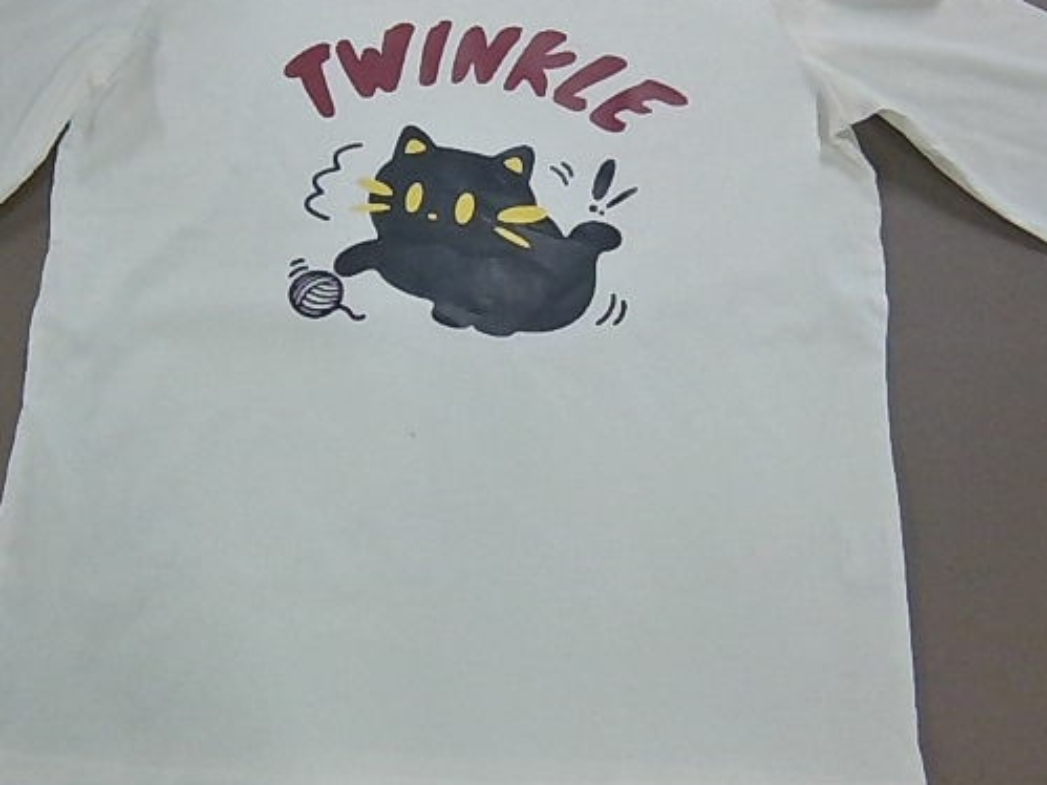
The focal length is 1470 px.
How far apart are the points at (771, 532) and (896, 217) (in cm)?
20.8
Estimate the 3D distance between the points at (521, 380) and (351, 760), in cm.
22.2
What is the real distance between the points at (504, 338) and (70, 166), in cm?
27.9
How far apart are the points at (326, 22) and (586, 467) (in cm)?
32.2
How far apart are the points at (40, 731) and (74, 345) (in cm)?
20.8
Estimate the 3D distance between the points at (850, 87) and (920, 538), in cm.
27.0
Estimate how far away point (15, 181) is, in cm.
86.1
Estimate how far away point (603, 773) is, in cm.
75.8
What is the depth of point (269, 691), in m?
0.77
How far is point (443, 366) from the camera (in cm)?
83.3
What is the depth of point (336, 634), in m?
0.79
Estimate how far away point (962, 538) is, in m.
0.81
